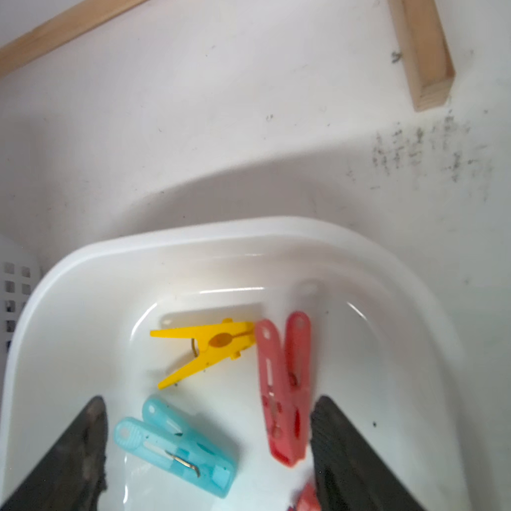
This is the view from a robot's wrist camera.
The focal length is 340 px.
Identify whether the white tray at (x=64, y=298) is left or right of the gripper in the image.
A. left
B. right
A. left
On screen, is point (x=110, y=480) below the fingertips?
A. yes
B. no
A. yes
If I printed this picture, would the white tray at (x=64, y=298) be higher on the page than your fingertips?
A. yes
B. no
A. yes
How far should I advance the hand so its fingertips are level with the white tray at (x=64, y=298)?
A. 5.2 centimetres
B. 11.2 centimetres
A. 5.2 centimetres
